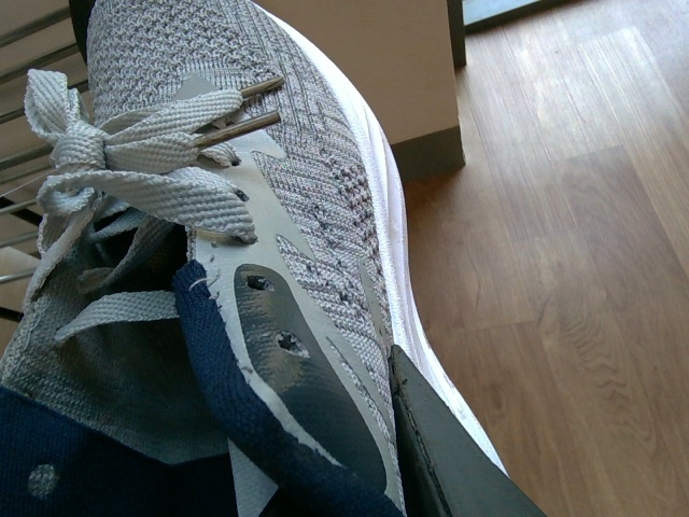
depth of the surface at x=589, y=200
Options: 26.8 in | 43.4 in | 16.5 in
26.8 in
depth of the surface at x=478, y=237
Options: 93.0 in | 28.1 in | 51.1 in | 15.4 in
28.1 in
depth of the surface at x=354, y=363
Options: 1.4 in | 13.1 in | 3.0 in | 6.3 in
3.0 in
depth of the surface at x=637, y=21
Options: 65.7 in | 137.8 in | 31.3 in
31.3 in
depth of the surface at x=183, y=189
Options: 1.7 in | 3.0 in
3.0 in
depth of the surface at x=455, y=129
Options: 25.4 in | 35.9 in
25.4 in
